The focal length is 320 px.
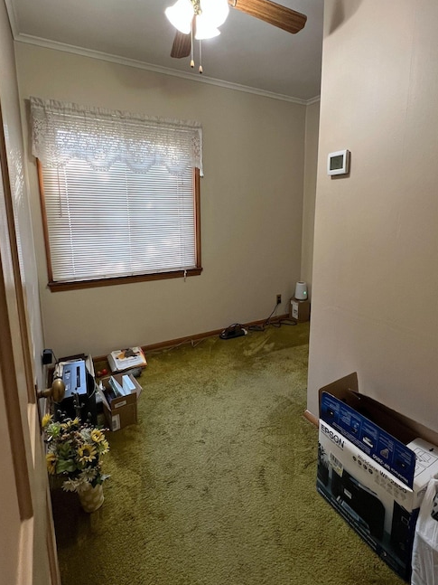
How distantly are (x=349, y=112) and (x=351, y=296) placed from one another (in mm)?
989

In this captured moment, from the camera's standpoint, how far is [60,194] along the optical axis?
8.39 ft

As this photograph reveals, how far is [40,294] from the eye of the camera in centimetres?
266

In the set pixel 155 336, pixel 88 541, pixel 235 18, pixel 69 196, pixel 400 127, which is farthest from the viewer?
pixel 155 336

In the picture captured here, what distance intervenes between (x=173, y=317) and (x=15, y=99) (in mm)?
2126

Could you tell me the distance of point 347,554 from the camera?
1.44 m

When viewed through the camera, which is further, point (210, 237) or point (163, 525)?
point (210, 237)

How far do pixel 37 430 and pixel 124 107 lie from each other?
254 cm

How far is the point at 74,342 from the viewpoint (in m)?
2.90

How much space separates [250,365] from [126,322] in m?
1.22

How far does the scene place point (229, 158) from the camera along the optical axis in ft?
10.3

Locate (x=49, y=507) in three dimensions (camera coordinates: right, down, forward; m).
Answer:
(-0.57, 0.71, 1.20)

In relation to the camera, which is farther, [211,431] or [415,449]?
[211,431]

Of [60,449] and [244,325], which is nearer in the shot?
[60,449]

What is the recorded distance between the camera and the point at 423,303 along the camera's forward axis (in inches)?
54.3

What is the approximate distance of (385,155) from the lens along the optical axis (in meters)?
1.42

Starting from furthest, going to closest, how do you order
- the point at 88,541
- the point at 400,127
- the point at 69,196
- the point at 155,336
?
the point at 155,336 > the point at 69,196 > the point at 88,541 > the point at 400,127

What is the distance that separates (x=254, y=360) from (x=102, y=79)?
2.74 meters

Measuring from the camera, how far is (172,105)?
2773 millimetres

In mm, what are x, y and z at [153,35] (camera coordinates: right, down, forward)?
(-463, -1825, 2113)

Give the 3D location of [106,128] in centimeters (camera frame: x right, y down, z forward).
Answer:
(-93, -137, 258)

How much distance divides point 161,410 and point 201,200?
1916 mm

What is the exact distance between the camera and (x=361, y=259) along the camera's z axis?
164cm
